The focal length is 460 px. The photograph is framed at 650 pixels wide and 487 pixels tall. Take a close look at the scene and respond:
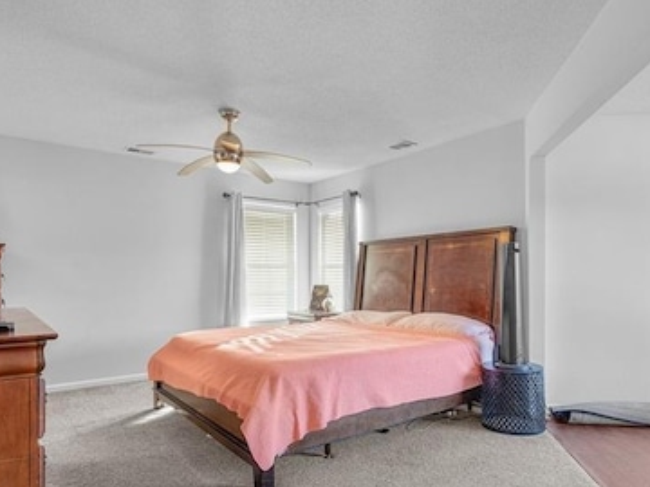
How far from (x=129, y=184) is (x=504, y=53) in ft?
14.2

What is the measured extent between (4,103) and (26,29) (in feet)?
4.90

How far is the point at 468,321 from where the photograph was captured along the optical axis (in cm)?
395

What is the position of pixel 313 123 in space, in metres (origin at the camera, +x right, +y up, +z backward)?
(-0.08, 1.09, -4.32)

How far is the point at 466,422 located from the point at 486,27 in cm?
297

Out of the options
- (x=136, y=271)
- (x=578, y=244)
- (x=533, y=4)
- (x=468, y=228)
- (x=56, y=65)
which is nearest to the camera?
(x=533, y=4)

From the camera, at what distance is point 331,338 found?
390 cm

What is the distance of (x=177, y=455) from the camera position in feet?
10.3

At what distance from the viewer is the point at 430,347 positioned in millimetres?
3515

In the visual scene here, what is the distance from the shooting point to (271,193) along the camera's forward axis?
6674 millimetres

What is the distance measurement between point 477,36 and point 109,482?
3.40 metres

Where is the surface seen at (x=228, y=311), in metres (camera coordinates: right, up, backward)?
(-1.18, -0.87, -5.91)

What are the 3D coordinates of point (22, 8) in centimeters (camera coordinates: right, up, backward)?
(-152, 119, -259)

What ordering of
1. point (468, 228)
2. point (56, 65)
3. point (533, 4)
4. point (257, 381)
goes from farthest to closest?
1. point (468, 228)
2. point (56, 65)
3. point (257, 381)
4. point (533, 4)

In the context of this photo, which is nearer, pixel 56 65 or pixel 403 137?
pixel 56 65

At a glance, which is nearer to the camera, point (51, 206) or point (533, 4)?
point (533, 4)

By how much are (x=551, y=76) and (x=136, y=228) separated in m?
4.57

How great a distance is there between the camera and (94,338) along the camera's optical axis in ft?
17.2

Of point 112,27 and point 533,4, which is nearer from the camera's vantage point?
point 533,4

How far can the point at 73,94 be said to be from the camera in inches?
149

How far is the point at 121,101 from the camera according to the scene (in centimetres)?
390

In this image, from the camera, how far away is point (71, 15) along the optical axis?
8.65ft

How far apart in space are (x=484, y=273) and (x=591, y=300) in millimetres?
957
